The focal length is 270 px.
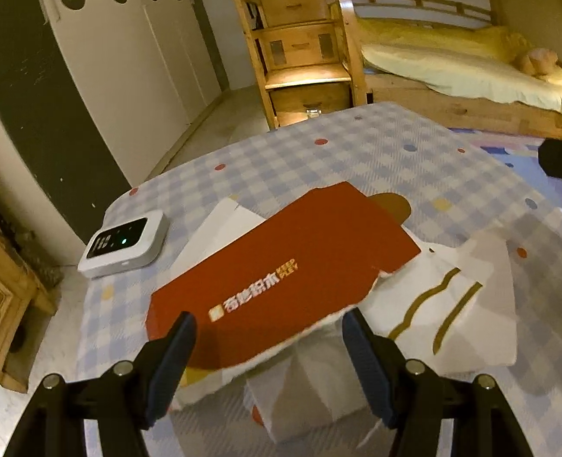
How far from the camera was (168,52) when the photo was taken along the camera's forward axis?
4.380ft

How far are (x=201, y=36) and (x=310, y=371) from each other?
8.058 ft

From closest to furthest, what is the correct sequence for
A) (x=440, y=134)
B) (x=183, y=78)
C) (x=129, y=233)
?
(x=129, y=233) < (x=440, y=134) < (x=183, y=78)

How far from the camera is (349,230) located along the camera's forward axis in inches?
5.49

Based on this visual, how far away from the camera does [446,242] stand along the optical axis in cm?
15.3

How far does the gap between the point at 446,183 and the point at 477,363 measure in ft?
0.498

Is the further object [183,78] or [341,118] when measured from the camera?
[183,78]

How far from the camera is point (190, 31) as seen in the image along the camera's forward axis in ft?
5.190

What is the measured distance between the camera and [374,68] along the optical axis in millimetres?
994

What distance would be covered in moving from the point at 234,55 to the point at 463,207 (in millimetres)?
2655

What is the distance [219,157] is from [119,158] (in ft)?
3.201

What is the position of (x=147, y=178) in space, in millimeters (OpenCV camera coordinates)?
(-665, -264, 1201)

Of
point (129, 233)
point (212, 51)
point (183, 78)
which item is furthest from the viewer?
point (212, 51)

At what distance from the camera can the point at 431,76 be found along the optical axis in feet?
3.011

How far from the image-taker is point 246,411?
10.6cm

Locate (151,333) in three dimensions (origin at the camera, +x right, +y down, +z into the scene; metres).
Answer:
(-0.075, 0.059, 0.132)

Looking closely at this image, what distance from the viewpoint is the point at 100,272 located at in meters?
0.194

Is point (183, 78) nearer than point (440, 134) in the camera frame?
No

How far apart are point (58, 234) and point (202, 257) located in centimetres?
101.1

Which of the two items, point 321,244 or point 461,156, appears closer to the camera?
point 321,244

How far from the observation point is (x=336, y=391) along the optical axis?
0.105 metres

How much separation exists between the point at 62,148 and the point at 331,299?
3.414ft

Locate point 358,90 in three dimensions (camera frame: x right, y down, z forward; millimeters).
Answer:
(357, -639, 1073)
